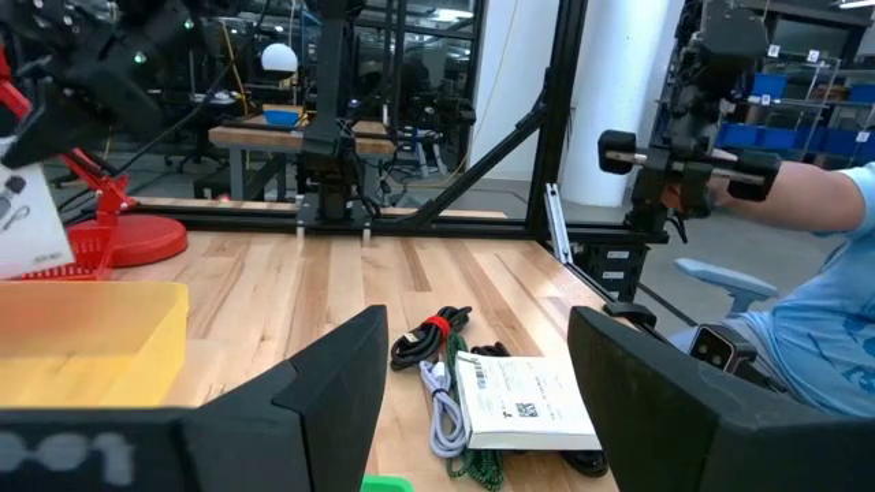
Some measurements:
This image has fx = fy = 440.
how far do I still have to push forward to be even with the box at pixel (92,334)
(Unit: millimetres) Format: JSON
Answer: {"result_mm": 233}
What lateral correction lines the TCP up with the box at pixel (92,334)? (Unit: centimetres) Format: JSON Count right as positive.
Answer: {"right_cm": -31.2}
